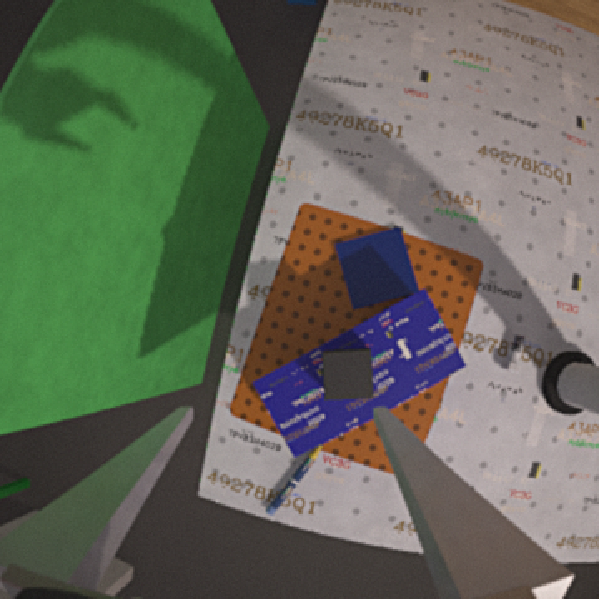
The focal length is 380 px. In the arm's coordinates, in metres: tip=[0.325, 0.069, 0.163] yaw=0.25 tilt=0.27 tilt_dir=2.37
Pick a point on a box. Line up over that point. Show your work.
Box: pixel (398, 373)
Where the gripper would land: (325, 370)
Error right in the image ≈ 0.075 m
Error up in the image ≈ -0.009 m
Image right, in the arm's axes = (cos(yaw), sin(yaw)) = (cos(0.25), sin(0.25)) = (0.969, 0.247)
Image up, in the arm's axes = (-sin(yaw), cos(yaw)) = (-0.247, 0.969)
Move = error right · image right + error up · image up = 0.075 · (0.969, 0.247) + (-0.009) · (-0.247, 0.969) = (0.075, 0.010) m
Target = tip + move = (0.325, 0.069) + (0.075, 0.010) = (0.400, 0.079) m
Distance to move = √(0.075² + 0.010²) = 0.076 m
Already lined up (within 0.02 m)? 0.076 ≥ 0.02, so no
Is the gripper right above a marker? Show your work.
Marker: pixel (293, 481)
Where the gripper would land: (325, 370)
Error right in the image ≈ -0.054 m
Error up in the image ≈ -0.163 m
Image right, in the arm's axes = (cos(yaw), sin(yaw)) = (cos(0.25), sin(0.25)) = (0.969, 0.247)
Image up, in the arm's axes = (-sin(yaw), cos(yaw)) = (-0.247, 0.969)
Move = error right · image right + error up · image up = -0.054 · (0.969, 0.247) + (-0.163) · (-0.247, 0.969) = (-0.012, -0.171) m
Target = tip + move = (0.325, 0.069) + (-0.012, -0.171) = (0.313, -0.102) m
Distance to move = √((-0.012)² + (-0.171)²) = 0.171 m
Lined up (within 0.02 m)? 0.171 ≥ 0.02, so no
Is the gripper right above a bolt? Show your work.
Bolt: pixel (514, 355)
Where the gripper would land: (325, 370)
Error right in the image ≈ 0.239 m
Error up in the image ≈ 0.001 m
Image right, in the arm's axes = (cos(yaw), sin(yaw)) = (cos(0.25), sin(0.25)) = (0.969, 0.247)
Image up, in the arm's axes = (-sin(yaw), cos(yaw)) = (-0.247, 0.969)
Move = error right · image right + error up · image up = 0.239 · (0.969, 0.247) + 0.001 · (-0.247, 0.969) = (0.231, 0.060) m
Target = tip + move = (0.325, 0.069) + (0.231, 0.060) = (0.556, 0.129) m
Distance to move = √(0.231² + 0.060²) = 0.239 m
Lined up (within 0.02 m)? 0.239 ≥ 0.02, so no
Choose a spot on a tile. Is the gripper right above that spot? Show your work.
Tile: pixel (376, 268)
Where the gripper would land: (325, 370)
Error right in the image ≈ 0.058 m
Error up in the image ≈ 0.119 m
Image right, in the arm's axes = (cos(yaw), sin(yaw)) = (cos(0.25), sin(0.25)) = (0.969, 0.247)
Image up, in the arm's axes = (-sin(yaw), cos(yaw)) = (-0.247, 0.969)
Move = error right · image right + error up · image up = 0.058 · (0.969, 0.247) + 0.119 · (-0.247, 0.969) = (0.027, 0.130) m
Target = tip + move = (0.325, 0.069) + (0.027, 0.130) = (0.352, 0.199) m
Distance to move = √(0.027² + 0.130²) = 0.133 m
Lined up (within 0.02 m)? 0.133 ≥ 0.02, so no
